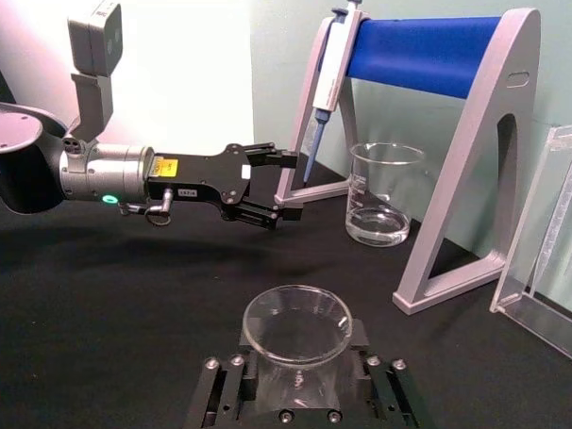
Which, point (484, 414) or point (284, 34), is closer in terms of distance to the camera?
point (484, 414)

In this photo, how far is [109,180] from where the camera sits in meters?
0.336

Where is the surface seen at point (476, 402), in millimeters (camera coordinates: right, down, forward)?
(145, 143, 281)

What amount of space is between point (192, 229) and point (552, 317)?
42.5 cm

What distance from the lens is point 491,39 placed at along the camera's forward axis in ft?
0.978

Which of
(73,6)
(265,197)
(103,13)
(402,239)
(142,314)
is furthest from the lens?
(73,6)

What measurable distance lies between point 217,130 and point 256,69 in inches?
7.82

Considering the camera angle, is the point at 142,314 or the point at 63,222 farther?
the point at 63,222

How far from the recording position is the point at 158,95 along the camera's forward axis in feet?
3.089

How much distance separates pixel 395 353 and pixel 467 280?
133 mm

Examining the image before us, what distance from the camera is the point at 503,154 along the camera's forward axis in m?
0.358

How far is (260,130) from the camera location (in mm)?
1028

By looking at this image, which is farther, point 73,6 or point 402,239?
point 73,6

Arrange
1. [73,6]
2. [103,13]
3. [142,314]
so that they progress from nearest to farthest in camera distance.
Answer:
[103,13] < [142,314] < [73,6]

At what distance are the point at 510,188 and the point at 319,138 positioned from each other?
0.234 meters

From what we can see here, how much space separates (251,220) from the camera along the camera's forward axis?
13.68 inches

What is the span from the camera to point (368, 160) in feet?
1.433

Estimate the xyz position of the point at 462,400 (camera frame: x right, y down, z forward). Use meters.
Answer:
(0.135, 0.142, 0.281)

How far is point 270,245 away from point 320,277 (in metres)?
0.090

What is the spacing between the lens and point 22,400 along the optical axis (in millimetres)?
277

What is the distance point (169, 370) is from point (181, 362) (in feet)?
0.037

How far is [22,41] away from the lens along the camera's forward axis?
2.567 ft

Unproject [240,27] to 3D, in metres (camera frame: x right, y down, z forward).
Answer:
(-0.116, -0.476, 0.941)
